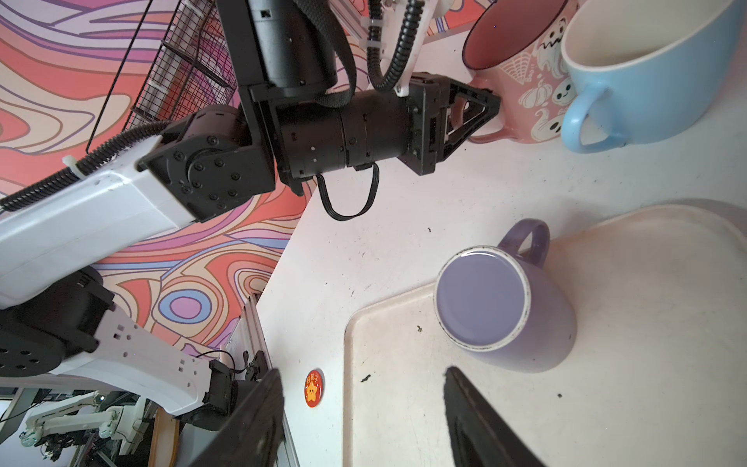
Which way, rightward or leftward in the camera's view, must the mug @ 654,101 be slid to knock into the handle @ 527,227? Leftward
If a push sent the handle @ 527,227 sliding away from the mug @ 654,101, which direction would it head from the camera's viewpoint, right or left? Left
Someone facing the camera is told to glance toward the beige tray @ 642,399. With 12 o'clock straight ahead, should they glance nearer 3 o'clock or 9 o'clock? 9 o'clock
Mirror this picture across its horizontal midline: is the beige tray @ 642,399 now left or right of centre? Right
